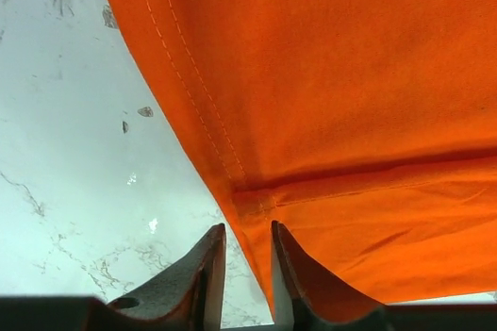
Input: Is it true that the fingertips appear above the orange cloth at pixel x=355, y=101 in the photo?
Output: No.
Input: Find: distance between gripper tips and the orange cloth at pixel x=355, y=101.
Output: 6.5 centimeters.
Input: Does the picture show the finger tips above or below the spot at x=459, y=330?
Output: Above.
